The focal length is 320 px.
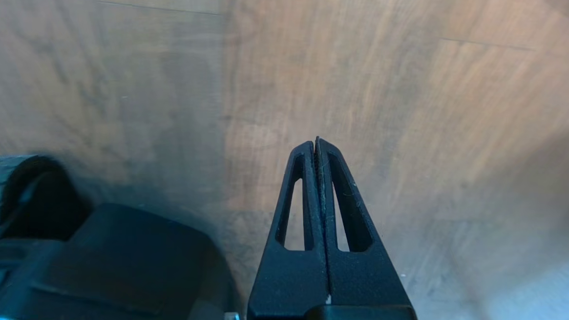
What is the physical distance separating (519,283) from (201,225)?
689mm

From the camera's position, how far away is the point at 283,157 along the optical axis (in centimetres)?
44.2

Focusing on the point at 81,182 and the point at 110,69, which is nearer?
the point at 110,69

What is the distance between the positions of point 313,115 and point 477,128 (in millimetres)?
226

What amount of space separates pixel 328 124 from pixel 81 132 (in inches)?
12.64

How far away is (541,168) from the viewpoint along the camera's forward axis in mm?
471

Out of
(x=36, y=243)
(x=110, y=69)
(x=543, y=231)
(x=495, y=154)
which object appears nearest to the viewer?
(x=36, y=243)

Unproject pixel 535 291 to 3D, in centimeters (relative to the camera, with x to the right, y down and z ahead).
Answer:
(57.1, 30.1, 70.4)

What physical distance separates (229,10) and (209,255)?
330 mm

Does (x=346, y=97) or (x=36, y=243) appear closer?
(x=36, y=243)

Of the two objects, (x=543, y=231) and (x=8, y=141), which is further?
(x=543, y=231)

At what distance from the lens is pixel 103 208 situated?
423 mm

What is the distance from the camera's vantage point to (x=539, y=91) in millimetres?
392

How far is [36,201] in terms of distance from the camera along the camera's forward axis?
0.381m

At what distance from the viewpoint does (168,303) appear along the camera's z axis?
1.127 feet

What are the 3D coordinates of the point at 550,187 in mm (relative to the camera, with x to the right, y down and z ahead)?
(426, 45, 497)

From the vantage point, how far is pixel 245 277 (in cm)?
62.6

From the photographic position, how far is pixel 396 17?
1.095 feet

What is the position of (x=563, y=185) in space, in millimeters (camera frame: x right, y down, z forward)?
(448, 41, 496)

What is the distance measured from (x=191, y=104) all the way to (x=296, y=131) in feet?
0.444

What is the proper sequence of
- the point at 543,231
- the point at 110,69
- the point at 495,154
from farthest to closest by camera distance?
the point at 543,231 > the point at 495,154 > the point at 110,69

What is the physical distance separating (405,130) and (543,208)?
0.324m

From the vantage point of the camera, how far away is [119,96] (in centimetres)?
38.3
